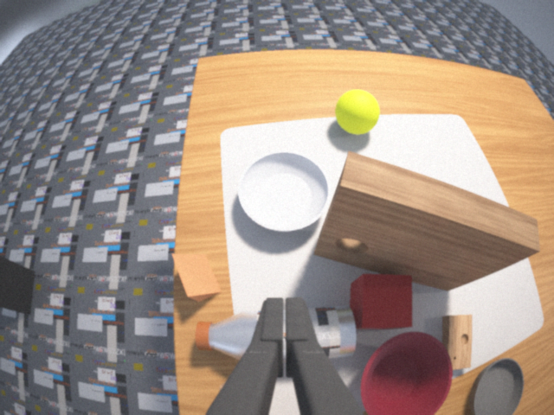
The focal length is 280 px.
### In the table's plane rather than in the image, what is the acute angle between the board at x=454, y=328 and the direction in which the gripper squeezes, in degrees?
83

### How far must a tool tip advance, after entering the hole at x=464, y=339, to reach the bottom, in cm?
0.5

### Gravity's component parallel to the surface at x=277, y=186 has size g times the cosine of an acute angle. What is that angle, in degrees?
90

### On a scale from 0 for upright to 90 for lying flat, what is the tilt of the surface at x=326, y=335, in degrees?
84

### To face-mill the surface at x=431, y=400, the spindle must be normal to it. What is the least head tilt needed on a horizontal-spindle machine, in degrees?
27

